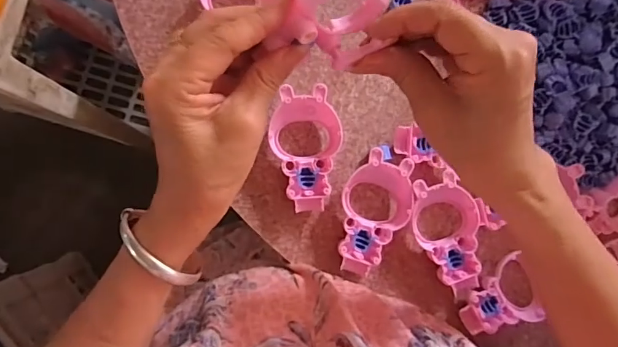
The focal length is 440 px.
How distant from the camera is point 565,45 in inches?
15.72

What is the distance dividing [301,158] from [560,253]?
199 millimetres

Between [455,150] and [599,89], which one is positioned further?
[599,89]

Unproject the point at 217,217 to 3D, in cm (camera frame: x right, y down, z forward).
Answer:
(-5.3, 2.5, 25.7)

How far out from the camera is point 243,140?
0.235 metres

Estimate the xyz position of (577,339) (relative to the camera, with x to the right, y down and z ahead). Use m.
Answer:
(0.188, 0.116, 0.319)

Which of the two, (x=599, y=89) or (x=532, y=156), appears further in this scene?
(x=599, y=89)

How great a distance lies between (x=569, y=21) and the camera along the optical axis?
0.403 meters

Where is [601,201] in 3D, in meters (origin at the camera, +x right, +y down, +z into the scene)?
(0.259, 0.024, 0.396)

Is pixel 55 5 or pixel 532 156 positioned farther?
pixel 55 5

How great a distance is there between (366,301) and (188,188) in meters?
0.173

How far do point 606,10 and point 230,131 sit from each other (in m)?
0.375

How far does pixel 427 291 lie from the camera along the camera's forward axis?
0.402m

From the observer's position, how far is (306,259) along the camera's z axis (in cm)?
38.4

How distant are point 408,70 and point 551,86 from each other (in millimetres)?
217

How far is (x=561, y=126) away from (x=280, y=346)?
314mm

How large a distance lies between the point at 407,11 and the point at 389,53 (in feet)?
0.094

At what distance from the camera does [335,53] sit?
0.830ft

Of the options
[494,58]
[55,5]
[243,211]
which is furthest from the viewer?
[55,5]

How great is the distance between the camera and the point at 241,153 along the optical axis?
0.779 feet

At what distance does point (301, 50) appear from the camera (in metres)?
0.242

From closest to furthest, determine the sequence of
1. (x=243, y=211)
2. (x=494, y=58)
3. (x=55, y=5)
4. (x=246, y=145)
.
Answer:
(x=494, y=58), (x=246, y=145), (x=243, y=211), (x=55, y=5)

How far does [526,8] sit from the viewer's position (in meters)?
0.402
